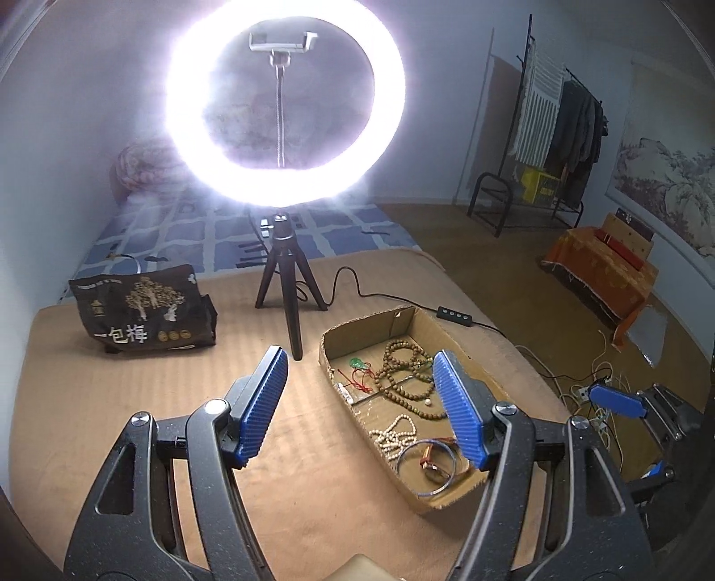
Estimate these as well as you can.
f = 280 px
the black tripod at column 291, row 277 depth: 36.6 cm
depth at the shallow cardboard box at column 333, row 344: 37.6 cm
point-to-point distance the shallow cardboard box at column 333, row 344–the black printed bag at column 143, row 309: 28.6 cm
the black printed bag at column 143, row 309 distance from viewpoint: 30.5 cm
